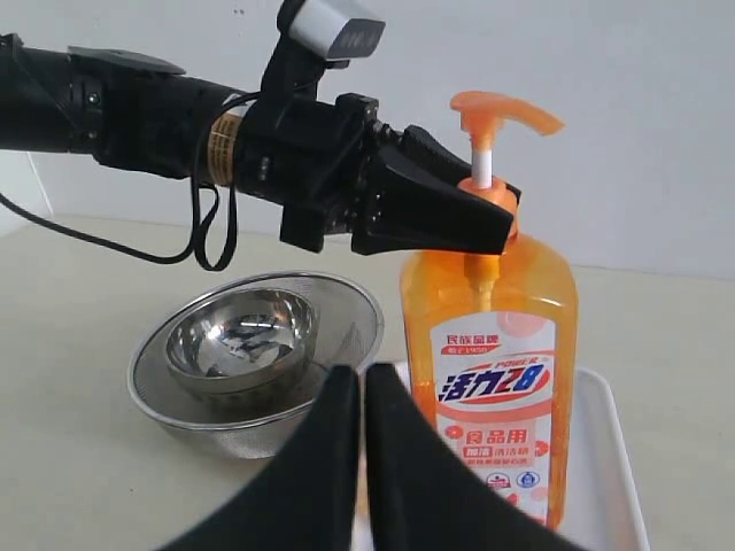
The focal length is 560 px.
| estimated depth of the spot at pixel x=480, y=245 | 26 cm |
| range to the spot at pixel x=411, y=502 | 7 cm |
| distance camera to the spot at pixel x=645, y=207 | 61 cm |
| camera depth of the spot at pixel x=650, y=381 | 50 cm |
